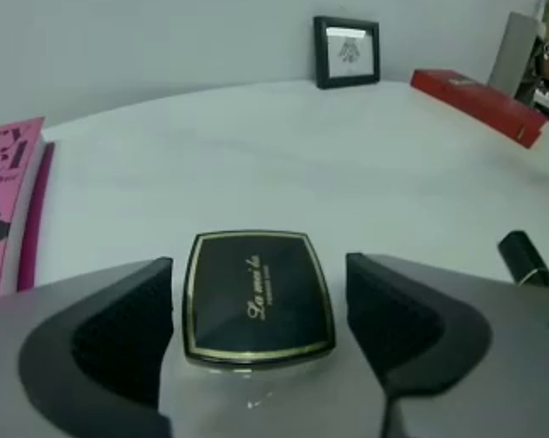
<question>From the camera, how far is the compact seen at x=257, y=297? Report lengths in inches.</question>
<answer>approximately 4.1 inches</answer>
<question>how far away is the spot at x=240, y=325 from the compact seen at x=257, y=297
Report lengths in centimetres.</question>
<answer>approximately 1.2 centimetres</answer>
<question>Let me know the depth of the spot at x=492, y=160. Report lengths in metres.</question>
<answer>approximately 0.273 metres</answer>
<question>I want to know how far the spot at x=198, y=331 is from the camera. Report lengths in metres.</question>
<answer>approximately 0.096 metres</answer>
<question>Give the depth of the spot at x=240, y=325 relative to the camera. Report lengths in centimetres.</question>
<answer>approximately 9.8 centimetres</answer>
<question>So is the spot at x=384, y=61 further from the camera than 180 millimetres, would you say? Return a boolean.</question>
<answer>true</answer>
